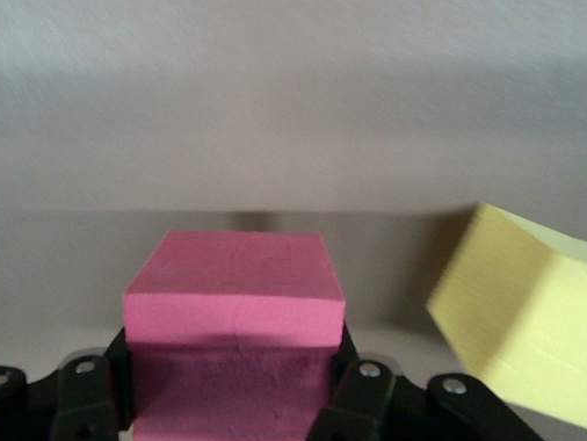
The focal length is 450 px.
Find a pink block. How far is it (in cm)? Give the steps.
Location: (233, 313)
Opposite edges: (127, 337), (340, 337)
Apparent span = 340 - 127 = 213 px
Actual span ~ 5.9 cm
Depth = focal length * actual span / apparent span = 450 * 5.9 / 213 = 12.5 cm
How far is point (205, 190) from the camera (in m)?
0.22
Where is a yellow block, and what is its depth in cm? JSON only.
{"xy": [533, 304], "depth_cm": 15.9}
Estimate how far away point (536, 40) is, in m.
0.19
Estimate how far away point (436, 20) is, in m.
0.19
